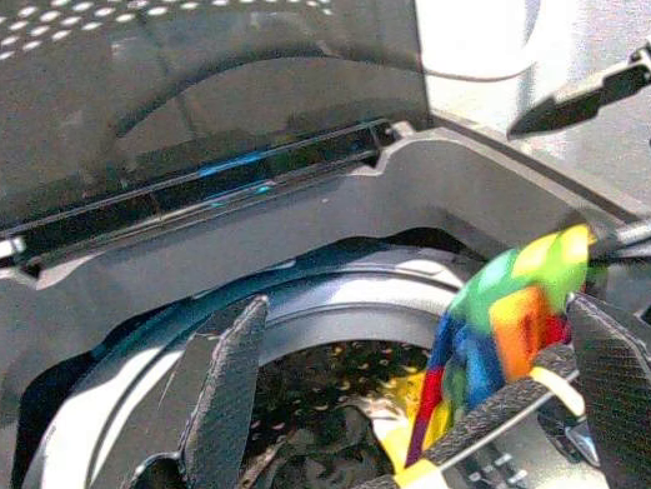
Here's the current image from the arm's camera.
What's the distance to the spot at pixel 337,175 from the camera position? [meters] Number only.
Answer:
0.425
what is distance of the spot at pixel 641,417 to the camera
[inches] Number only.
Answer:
3.0
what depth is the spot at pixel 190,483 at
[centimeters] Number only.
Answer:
7.1
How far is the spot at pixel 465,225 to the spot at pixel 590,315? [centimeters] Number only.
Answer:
39.2
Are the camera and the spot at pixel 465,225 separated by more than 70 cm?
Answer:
Nope
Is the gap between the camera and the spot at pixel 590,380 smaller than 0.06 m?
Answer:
Nope
